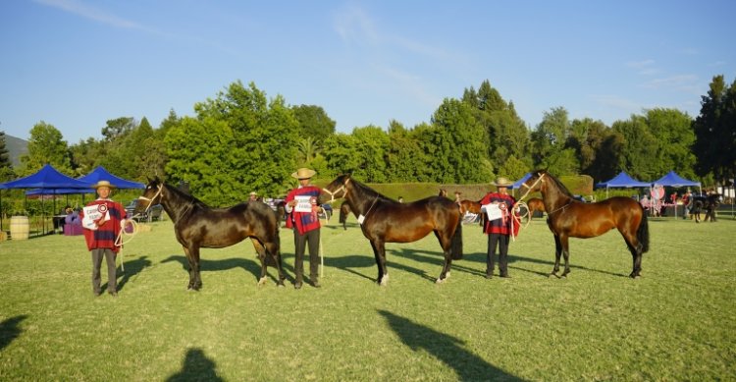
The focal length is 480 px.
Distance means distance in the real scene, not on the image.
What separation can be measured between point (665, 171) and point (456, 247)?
7365 cm

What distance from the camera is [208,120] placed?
1817 inches

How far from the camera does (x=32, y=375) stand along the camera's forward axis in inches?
214

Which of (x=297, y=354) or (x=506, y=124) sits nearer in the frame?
(x=297, y=354)

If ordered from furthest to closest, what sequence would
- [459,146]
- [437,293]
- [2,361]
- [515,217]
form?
1. [459,146]
2. [515,217]
3. [437,293]
4. [2,361]

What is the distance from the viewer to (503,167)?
2778 inches

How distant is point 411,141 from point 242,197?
31.2 m

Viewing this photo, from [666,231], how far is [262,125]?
120 ft

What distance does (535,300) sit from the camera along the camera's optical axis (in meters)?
8.61

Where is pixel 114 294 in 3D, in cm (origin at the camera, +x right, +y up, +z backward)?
(-514, -209, -962)

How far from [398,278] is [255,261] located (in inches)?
210

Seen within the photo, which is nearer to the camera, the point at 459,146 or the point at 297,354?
the point at 297,354

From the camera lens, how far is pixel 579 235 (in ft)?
36.7

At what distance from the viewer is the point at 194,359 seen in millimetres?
5859

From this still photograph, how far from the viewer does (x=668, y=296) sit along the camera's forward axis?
881cm

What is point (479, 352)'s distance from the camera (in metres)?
5.89

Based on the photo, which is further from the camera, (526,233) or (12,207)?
(12,207)

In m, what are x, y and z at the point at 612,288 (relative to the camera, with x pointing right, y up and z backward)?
(4.97, -1.97, -9.64)

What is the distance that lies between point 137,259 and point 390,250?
830 centimetres

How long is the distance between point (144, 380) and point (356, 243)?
564 inches

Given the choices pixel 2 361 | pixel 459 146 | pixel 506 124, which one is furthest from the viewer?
pixel 506 124

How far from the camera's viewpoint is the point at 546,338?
641 centimetres

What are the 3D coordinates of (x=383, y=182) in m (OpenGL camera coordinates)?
(2.26, 1.31, -70.50)
